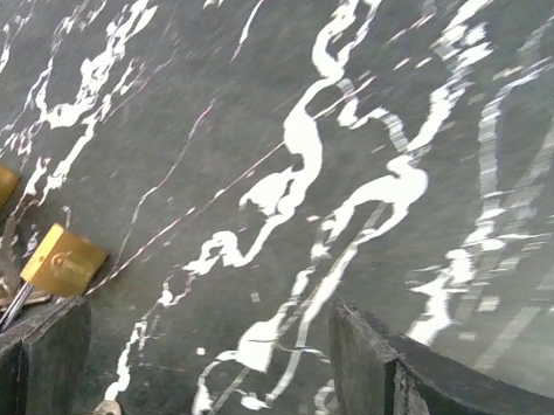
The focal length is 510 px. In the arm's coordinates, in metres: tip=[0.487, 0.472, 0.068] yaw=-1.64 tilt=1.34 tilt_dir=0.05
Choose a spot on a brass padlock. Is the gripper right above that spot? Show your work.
Brass padlock: pixel (64, 263)
Spot straight below the gripper: (261, 341)
Offset right in the image ≈ -0.076 m
Offset up in the image ≈ 0.036 m
Image right, in the arm's axes = (cos(yaw), sin(yaw)) = (cos(-1.64), sin(-1.64)) = (-0.069, -0.998)
Image up, in the arm's axes = (-sin(yaw), cos(yaw)) = (0.998, -0.069)
Move = offset right · image right + offset up · image up = -0.076 · (-0.069, -0.998) + 0.036 · (0.998, -0.069) = (0.041, 0.073) m
Goal = tip + move = (0.487, 0.472) + (0.041, 0.073) = (0.528, 0.545) m
Distance to move = √(0.041² + 0.073²) = 0.084 m
Lined up (within 0.02 m)? 0.084 ≥ 0.02, so no
